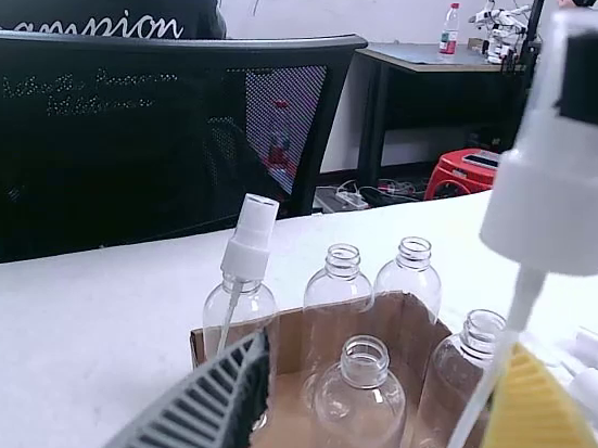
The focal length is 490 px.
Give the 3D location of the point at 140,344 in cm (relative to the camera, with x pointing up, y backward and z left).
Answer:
(-9.5, -38.5, 12.4)

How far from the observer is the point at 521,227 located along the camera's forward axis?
8.8 cm

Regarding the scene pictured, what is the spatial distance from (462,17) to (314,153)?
102.41 inches

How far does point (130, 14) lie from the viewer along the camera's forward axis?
2.751ft

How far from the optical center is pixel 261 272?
261mm

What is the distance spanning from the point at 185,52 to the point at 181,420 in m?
0.526

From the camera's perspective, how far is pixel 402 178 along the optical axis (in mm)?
2853

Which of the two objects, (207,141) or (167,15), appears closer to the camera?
(207,141)

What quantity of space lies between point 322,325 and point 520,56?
2425 mm

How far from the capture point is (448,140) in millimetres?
2842

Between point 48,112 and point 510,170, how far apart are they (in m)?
0.587

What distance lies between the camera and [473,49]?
2679 mm

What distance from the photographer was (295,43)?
23.84 inches

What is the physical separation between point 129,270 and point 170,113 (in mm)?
227

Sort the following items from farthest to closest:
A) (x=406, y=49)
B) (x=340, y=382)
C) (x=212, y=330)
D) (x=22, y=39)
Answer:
(x=406, y=49), (x=22, y=39), (x=212, y=330), (x=340, y=382)

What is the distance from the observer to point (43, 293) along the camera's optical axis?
0.444 m

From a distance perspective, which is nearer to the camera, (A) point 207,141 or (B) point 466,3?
(A) point 207,141

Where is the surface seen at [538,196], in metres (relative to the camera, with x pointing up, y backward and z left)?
(0.005, -0.084, -0.041)

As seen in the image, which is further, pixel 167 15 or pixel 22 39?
pixel 167 15

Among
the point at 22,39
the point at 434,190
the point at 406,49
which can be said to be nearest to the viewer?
the point at 22,39

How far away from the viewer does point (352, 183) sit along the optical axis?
2.914 meters

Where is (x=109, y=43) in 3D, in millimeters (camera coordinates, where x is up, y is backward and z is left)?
(185, -517, 196)

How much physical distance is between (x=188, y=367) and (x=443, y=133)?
2695 millimetres
